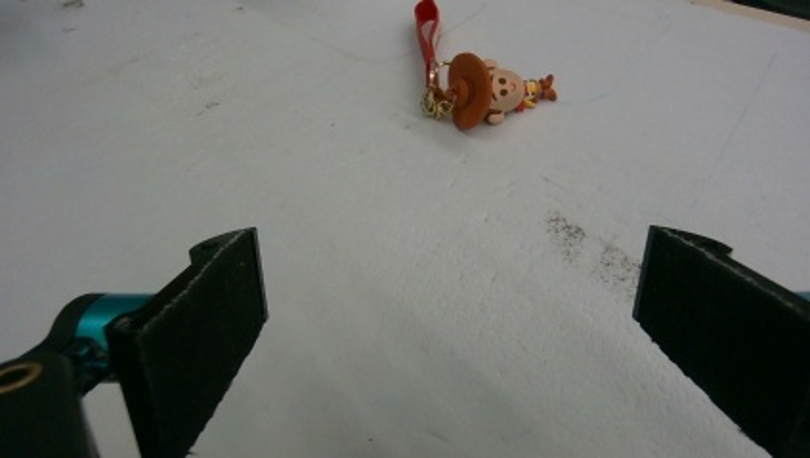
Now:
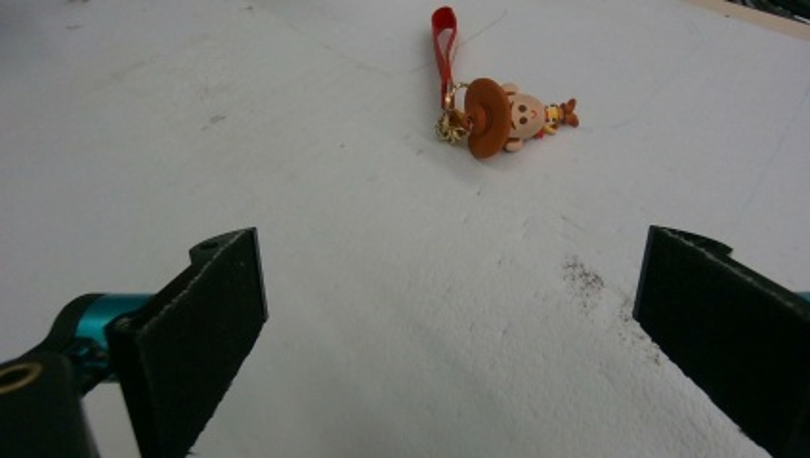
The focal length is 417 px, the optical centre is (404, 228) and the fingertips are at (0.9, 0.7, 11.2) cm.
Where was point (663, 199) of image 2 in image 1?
[638, 160]
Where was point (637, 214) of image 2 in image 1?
[614, 174]
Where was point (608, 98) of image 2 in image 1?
[584, 75]
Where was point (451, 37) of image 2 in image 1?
[434, 26]
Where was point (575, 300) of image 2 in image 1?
[559, 249]
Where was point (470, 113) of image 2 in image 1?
[454, 86]
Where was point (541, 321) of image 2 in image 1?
[527, 269]
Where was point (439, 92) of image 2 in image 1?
[423, 74]
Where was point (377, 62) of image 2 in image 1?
[363, 51]
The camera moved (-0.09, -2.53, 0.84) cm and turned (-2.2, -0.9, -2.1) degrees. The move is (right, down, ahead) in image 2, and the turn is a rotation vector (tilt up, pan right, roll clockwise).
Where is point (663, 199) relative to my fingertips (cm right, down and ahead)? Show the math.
In image 1: (638, 160)
Lens distortion: small
With the camera's turn undone = (638, 160) rotated by (2.2, 0.9, 2.1) degrees = (651, 152)
Disparity in y = 152 - 199 = -47 px
Pixels from centre = 152 - 228 = -76 px
Depth = (focal length * move down - pixels from centre * move ahead) / disparity = (417 * (-2.53) - (-76) * 0.84) / (-47) = (-1055.01 - (-63.84)) / (-47) = -991.17 / (-47) = 21.1 cm
Right of the camera = (x - centre x) * depth / focal length = (663 - 404) * 21.1 / 417 = 13.1 cm
Down from the camera = (y - centre y) * depth / focal length = (199 - 228) * 21.1 / 417 = -1.5 cm
Offset = (right, down, depth) - fingertips = (13.1, -1.5, 21.1) - (0.9, 0.7, 11.2) = (12.2, -2.2, 9.9) cm
Would the fingertips close on that exact spot? no
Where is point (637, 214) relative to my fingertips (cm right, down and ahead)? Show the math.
In image 1: (614, 174)
Lens distortion: small
With the camera's turn undone = (614, 174) rotated by (2.2, 0.9, 2.1) degrees = (626, 165)
Disparity in y = 165 - 214 = -49 px
Pixels from centre = 165 - 228 = -63 px
Depth = (focal length * move down - pixels from centre * move ahead) / disparity = (417 * (-2.53) - (-63) * 0.84) / (-49) = (-1055.01 - (-52.92)) / (-49) = -1002.09 / (-49) = 20.5 cm
Right of the camera = (x - centre x) * depth / focal length = (637 - 404) * 20.5 / 417 = 11.5 cm
Down from the camera = (y - centre y) * depth / focal length = (214 - 228) * 20.5 / 417 = -0.7 cm
Offset = (right, down, depth) - fingertips = (11.5, -0.7, 20.5) - (0.9, 0.7, 11.2) = (10.6, -1.4, 9.3) cm
Would the fingertips close on that exact spot? no
